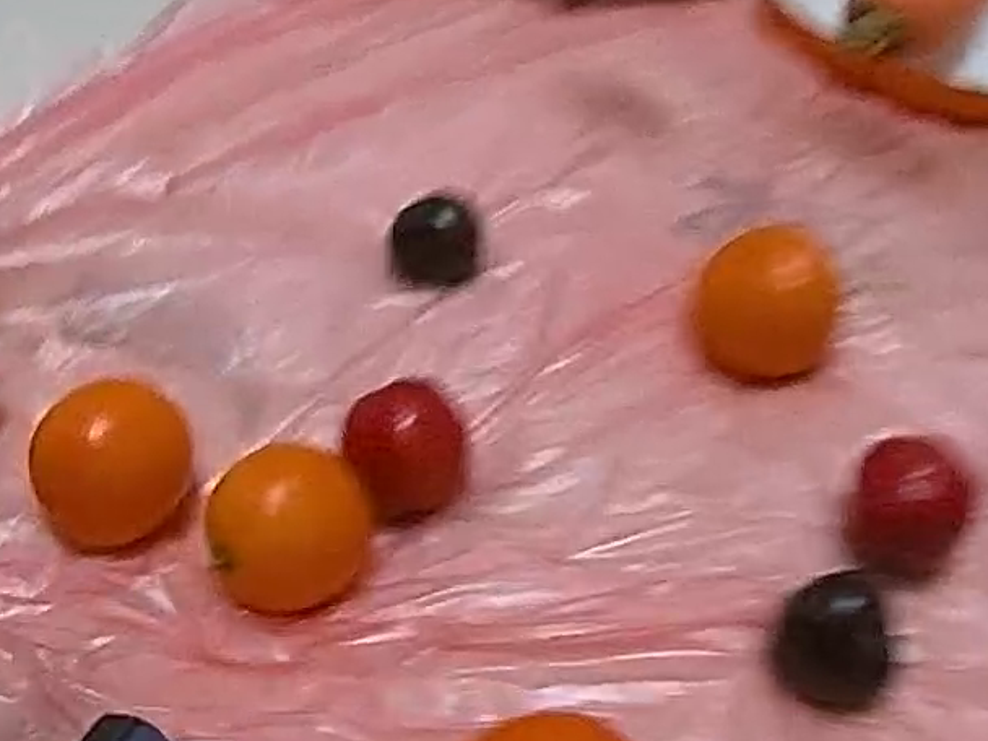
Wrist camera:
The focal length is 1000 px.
The dark plum width?
approximately 0.027 meters
please estimate depth for the dark plum
approximately 0.200 meters
